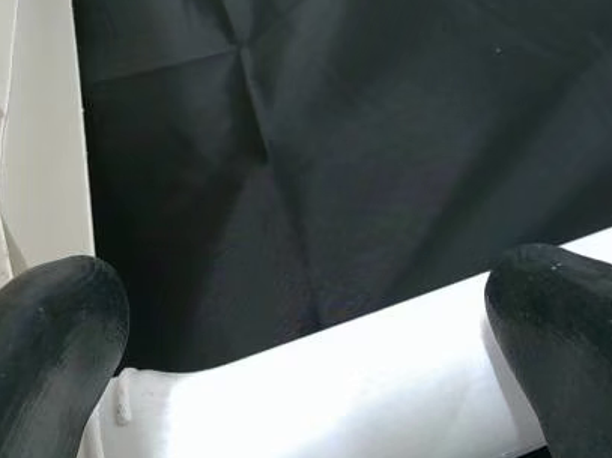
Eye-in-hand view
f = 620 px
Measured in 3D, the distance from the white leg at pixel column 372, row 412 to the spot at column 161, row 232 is 4.5 inches.
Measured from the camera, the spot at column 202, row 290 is 7.1 inches away.
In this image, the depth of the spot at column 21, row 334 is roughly 2.6 inches.
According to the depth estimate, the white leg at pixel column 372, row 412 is 4.4 inches from the camera.
